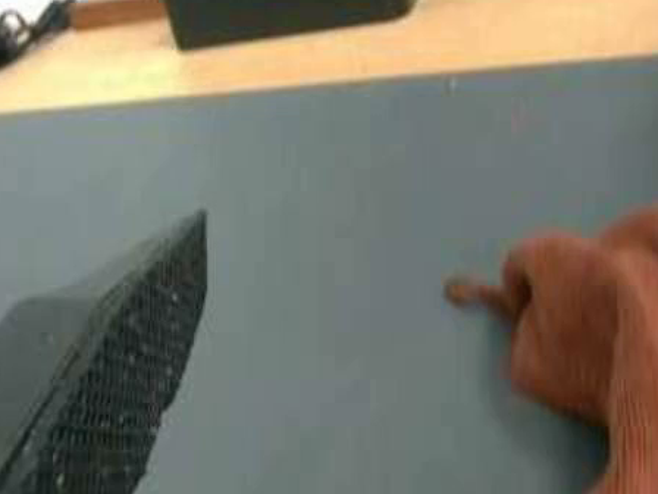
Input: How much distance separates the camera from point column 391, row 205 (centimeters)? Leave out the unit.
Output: 36.6
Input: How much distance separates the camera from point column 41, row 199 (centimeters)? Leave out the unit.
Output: 49.0
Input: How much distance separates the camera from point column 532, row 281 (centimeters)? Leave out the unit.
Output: 20.8
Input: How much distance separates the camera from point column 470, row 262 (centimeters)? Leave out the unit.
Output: 31.0
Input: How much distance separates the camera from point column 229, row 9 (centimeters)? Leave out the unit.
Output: 64.0
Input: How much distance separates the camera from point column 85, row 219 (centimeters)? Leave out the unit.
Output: 44.9
